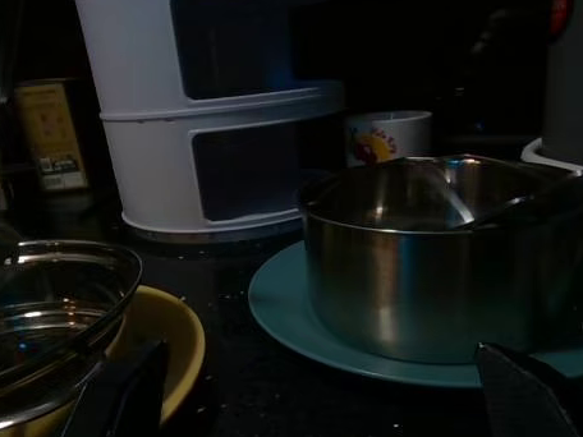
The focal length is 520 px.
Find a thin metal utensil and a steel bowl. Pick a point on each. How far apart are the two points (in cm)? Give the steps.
Thin metal utensil: pixel (582, 188), depth ≈ 22.7 cm
Steel bowl: pixel (405, 288), depth ≈ 23.1 cm
Offset in the image plane ≈ 8.9 cm
Depth offset = 23.1 - 22.7 = 0.4 cm
Straight-line distance = √(offset in the image plane² + depth offset²) = √(8.9² + 0.4²) = 8.9 cm
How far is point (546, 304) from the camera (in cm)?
23.2
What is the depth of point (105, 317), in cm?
19.5
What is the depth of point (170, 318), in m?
0.279
